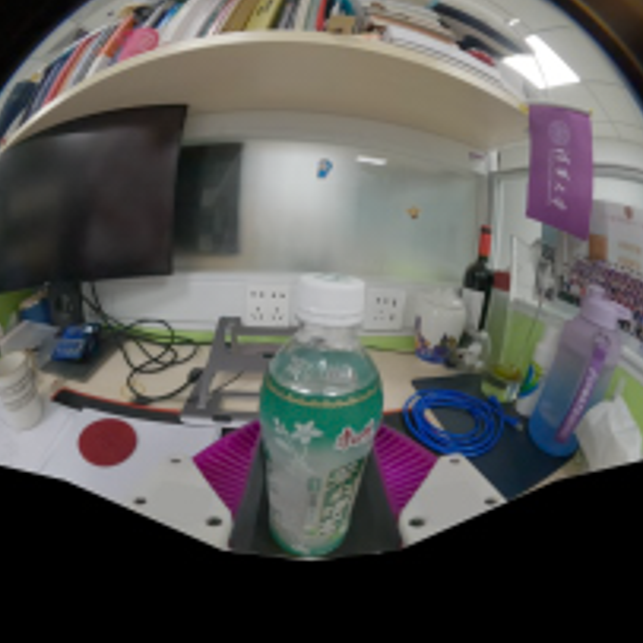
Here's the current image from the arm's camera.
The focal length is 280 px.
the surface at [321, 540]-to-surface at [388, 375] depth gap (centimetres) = 32.9
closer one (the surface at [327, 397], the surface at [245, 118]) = surface at [327, 397]
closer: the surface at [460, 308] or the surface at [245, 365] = surface at [245, 365]
